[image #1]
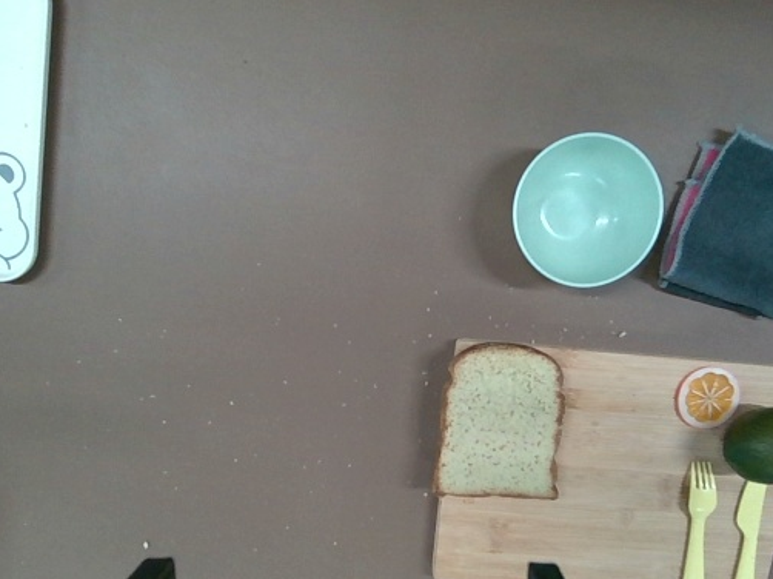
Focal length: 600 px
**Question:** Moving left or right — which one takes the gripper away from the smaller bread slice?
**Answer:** left

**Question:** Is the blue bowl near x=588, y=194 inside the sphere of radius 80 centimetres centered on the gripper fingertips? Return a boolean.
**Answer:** true

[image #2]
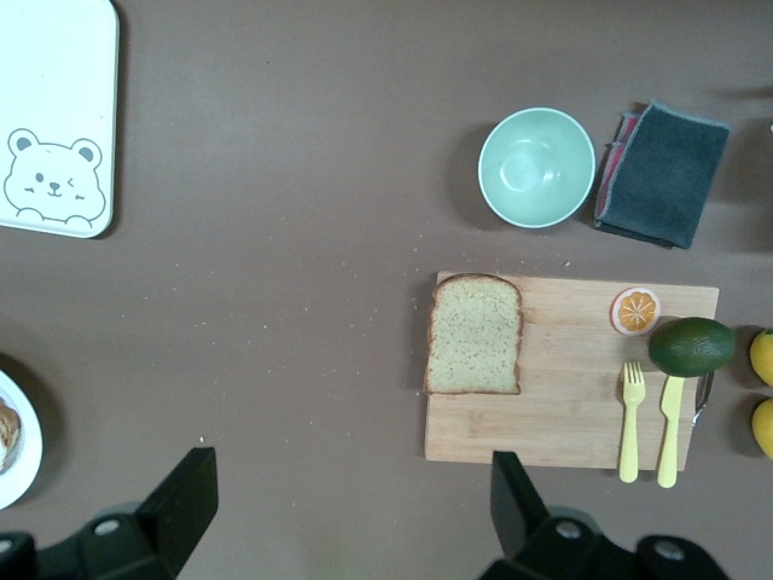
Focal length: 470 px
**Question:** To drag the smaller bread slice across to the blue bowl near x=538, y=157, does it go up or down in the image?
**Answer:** up

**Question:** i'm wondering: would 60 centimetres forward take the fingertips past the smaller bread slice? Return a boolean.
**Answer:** true

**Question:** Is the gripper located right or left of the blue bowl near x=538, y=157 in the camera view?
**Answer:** left

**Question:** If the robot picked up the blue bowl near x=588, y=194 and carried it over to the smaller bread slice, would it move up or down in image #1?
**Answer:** down

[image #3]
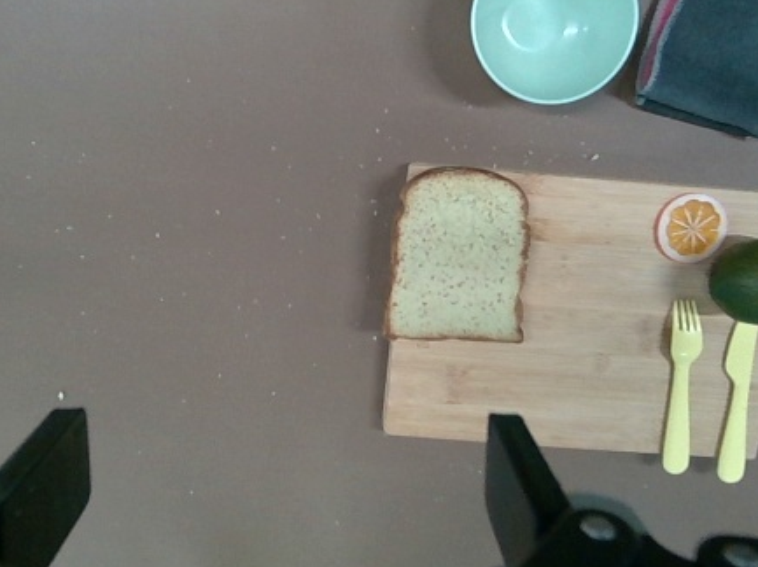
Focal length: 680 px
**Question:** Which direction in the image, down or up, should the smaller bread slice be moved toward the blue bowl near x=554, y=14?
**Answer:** up

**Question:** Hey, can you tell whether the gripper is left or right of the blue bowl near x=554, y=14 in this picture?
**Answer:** left

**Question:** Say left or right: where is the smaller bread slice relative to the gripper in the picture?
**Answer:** right

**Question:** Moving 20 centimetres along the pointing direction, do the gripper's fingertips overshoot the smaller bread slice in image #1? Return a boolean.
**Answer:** false

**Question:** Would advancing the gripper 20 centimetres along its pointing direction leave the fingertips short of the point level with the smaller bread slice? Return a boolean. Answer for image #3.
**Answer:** true

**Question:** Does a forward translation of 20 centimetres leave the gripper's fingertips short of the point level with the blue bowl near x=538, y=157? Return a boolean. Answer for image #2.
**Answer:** true

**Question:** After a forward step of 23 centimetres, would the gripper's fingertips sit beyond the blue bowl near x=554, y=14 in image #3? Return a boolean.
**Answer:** false

